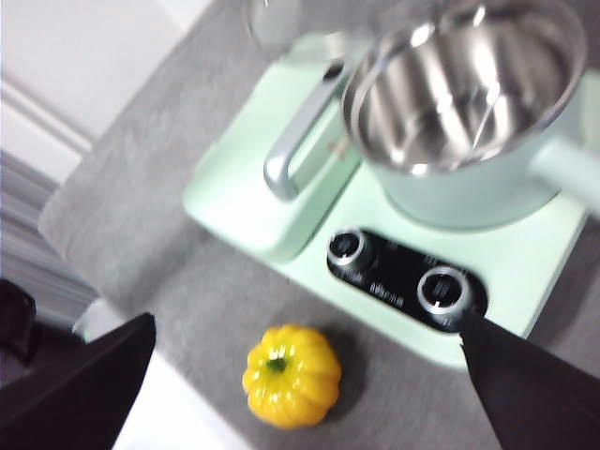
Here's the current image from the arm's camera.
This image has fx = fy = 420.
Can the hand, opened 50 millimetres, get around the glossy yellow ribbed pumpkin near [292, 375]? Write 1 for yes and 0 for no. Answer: 0
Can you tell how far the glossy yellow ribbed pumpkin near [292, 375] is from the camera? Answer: About 12.9 inches.
